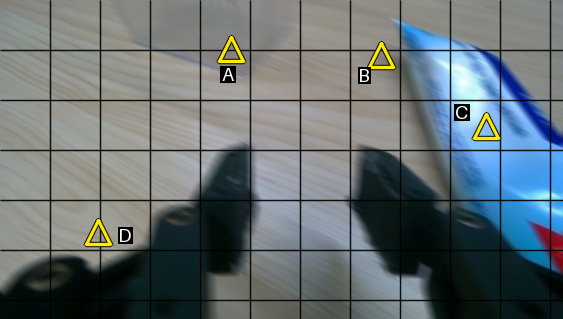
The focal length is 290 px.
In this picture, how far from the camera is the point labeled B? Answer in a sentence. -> In camera coordinates, the point labeled B has a depth of 8.1 in.
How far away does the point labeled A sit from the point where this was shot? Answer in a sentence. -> By my estimate, the point labeled A is 6.9 in from the camera.
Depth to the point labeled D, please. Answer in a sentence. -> Measured from the camera, the point labeled D is 5.1 in away.
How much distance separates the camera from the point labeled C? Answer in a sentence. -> The depth of the point labeled C is 5.0 in.
